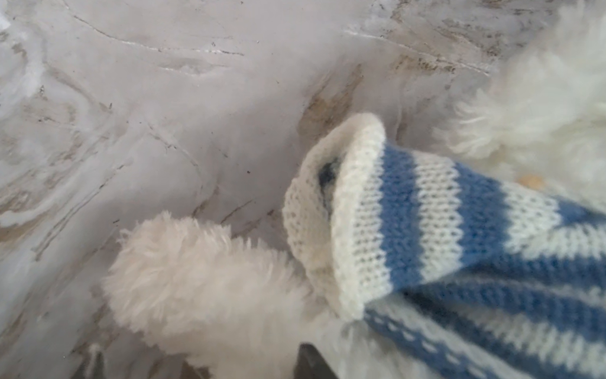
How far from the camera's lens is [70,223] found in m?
0.158

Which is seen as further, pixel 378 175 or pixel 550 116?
pixel 550 116

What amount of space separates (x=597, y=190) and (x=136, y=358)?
156 mm

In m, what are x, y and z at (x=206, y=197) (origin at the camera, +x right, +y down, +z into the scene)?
(-0.045, 0.004, 0.179)

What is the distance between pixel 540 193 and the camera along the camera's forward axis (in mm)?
127

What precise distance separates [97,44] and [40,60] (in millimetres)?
31

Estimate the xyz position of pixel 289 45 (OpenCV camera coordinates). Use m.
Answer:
(-0.009, -0.076, 0.223)

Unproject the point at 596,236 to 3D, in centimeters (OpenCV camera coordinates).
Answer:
(7.0, 1.0, 12.4)

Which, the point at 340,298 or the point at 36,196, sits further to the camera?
the point at 36,196

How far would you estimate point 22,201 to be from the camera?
15.5 centimetres

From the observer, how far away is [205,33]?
0.699 feet

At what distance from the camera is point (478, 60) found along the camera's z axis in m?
0.249

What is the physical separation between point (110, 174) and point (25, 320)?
6.6 centimetres

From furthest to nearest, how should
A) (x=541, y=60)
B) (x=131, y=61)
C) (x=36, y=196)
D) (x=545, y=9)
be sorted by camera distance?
(x=545, y=9) > (x=131, y=61) > (x=36, y=196) > (x=541, y=60)

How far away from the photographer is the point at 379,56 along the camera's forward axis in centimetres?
23.4

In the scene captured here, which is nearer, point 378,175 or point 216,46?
point 378,175

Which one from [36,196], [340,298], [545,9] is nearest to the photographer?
[340,298]

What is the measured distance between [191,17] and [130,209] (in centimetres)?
11.3

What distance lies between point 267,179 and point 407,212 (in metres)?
0.089

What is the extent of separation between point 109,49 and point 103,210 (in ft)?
0.288

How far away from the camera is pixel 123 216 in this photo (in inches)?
6.52

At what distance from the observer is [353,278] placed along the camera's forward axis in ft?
0.352

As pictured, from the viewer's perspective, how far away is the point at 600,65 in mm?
131
